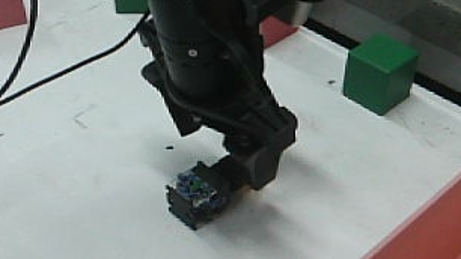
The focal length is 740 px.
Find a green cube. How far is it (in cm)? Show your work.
Position in the image: (381, 65)
Edges: (364, 106), (394, 40)
Size in the image = sqrt((394 - 364)^2 + (106 - 40)^2) = 72 px
True size: about 6.6 cm
Depth = focal length * true size / size in the image = 740 * 6.6 / 72 = 67.8 cm
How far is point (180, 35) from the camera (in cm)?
46.1
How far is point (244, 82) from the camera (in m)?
0.496
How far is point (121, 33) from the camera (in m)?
0.773
